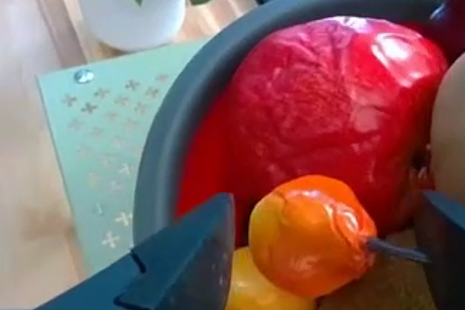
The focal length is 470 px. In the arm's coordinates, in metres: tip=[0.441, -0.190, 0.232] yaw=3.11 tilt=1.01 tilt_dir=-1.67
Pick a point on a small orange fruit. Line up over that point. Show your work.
Small orange fruit: pixel (312, 224)
Spot straight below the gripper: (329, 234)
Offset right in the image ≈ -0.004 m
Offset up in the image ≈ 0.003 m
Image right, in the arm's axes = (cos(yaw), sin(yaw)) = (cos(3.11), sin(3.11)) = (-1.000, 0.032)
Image up, in the arm's axes = (-sin(yaw), cos(yaw)) = (-0.032, -1.000)
Move = offset right × image right + offset up × image up = -0.004 × (-1.000, 0.032) + 0.003 × (-0.032, -1.000) = (0.004, -0.003) m
Target = tip + move = (0.441, -0.190) + (0.004, -0.003) = (0.445, -0.193) m
Length of the move = √(0.004² + (-0.003)²) = 0.005 m
Lined up before the move (within 0.02 m)? 0.005 < 0.02, so yes
